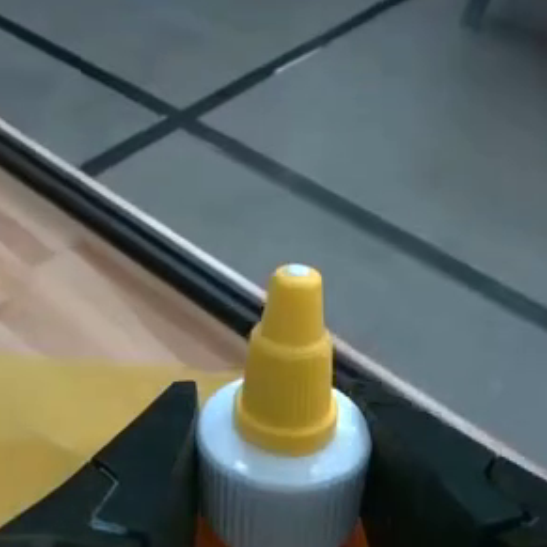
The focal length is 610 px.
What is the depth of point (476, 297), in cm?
164.3
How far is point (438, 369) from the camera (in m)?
1.478
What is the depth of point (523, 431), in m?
1.383
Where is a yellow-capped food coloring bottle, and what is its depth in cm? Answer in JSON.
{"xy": [288, 378], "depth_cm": 8.4}
